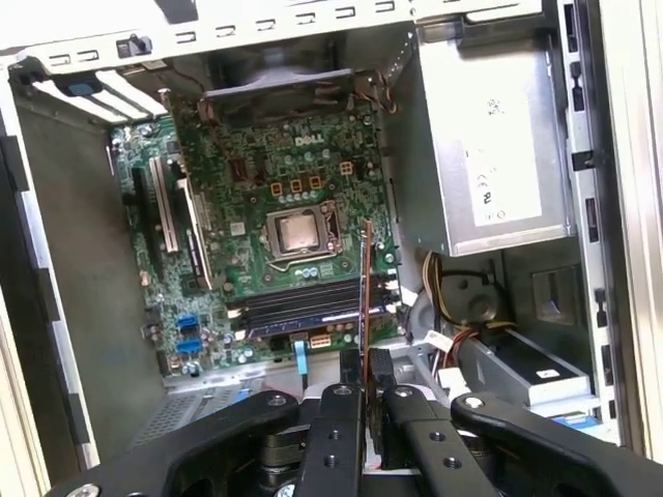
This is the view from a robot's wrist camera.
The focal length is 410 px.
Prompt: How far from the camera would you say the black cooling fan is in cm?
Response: 24.0

